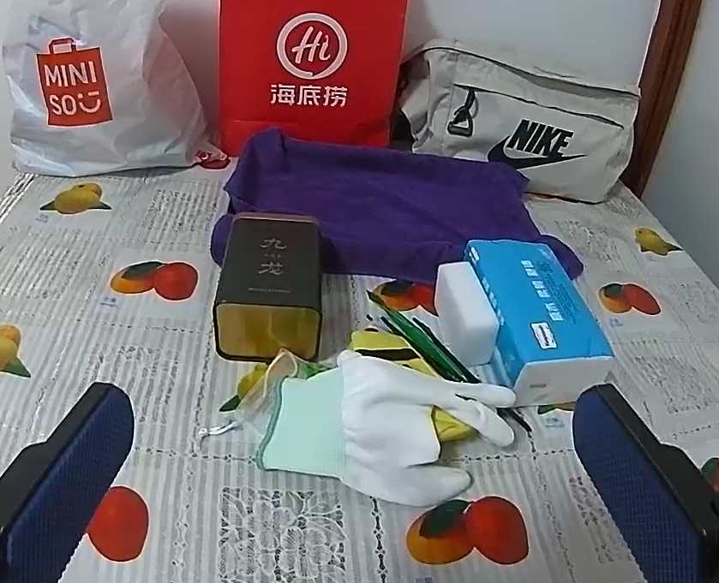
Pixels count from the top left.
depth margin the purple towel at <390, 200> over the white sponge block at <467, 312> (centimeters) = 19.9
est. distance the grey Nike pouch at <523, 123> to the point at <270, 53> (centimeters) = 33.8
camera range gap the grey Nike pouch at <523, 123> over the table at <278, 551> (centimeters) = 34.9
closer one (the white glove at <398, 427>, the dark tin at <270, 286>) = white glove
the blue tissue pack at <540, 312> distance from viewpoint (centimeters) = 41.3
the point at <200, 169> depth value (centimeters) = 63.3
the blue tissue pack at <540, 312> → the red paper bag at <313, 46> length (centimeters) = 41.2
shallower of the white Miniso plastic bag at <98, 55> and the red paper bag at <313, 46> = white Miniso plastic bag
